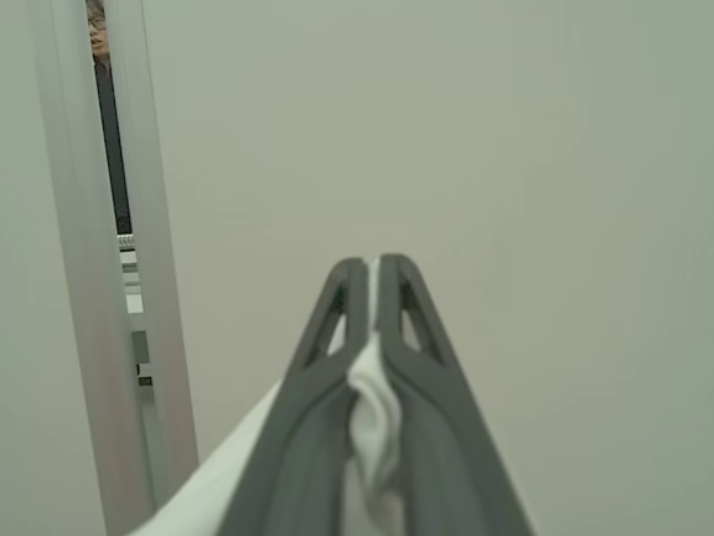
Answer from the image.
Give me the range from the camera to the spot at pixel (15, 418).
Options: 49.3 centimetres | 94.8 centimetres | 182.3 centimetres | 350.7 centimetres
49.3 centimetres
Compute the norm of the vector from the spot at pixel (15, 418) to the spot at pixel (632, 60).
Options: 54.6 centimetres | 14.9 centimetres | 35.4 centimetres | 23.0 centimetres
54.6 centimetres
So how far away from us is the spot at pixel (632, 60) in this picture?
Options: 42.7 centimetres | 21.5 centimetres | 10.8 centimetres
42.7 centimetres
Where along the depth axis is the spot at pixel (180, 5), counting from the camera?
Options: 29.3 centimetres | 12.9 centimetres | 44.1 centimetres | 19.4 centimetres
44.1 centimetres
